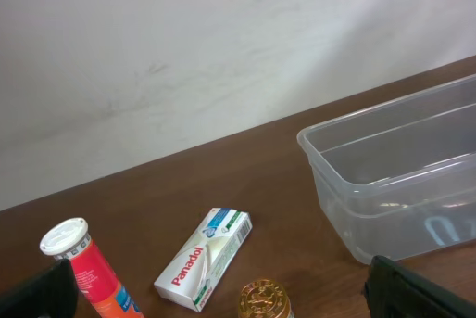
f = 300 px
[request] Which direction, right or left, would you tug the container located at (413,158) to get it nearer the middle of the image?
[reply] left
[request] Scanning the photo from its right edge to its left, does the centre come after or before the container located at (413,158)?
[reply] after
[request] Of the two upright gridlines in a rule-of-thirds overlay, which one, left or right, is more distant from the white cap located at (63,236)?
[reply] right
